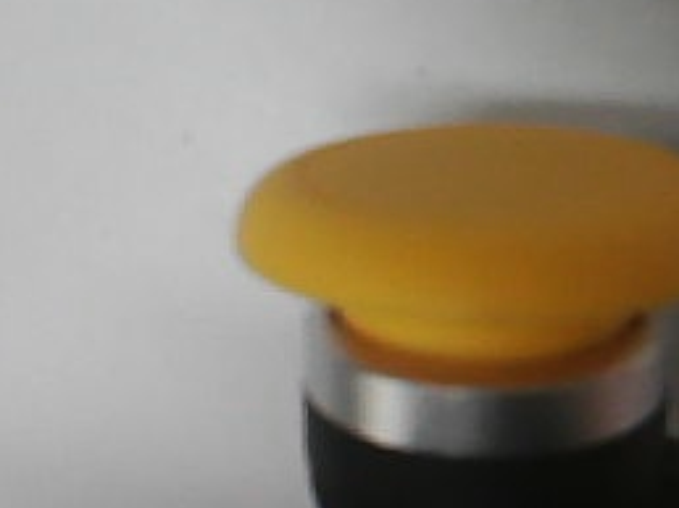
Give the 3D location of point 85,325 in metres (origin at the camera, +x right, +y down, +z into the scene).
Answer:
(-0.029, 0.008, 0.151)

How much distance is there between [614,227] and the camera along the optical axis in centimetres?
9.6

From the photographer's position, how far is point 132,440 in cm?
15.3

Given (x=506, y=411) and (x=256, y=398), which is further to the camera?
(x=256, y=398)

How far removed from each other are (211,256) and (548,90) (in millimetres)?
41

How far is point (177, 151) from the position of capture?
142 millimetres

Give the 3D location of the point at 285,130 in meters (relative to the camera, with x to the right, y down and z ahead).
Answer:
(-0.006, -0.013, 0.139)

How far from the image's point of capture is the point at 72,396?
0.15 m

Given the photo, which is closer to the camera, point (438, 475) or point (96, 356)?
point (438, 475)

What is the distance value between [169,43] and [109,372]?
39 millimetres

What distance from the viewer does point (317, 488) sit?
4.23 inches

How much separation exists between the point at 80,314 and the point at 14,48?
0.03m

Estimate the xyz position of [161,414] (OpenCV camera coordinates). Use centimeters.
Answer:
(-2.0, 1.9, 15.2)

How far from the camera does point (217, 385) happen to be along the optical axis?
149mm

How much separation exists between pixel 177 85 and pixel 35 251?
0.03 m

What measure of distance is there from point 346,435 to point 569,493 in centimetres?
1.8

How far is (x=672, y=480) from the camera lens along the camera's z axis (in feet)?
0.38

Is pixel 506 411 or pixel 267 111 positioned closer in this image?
pixel 506 411

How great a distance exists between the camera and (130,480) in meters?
0.15

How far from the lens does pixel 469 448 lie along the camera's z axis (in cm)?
9.6
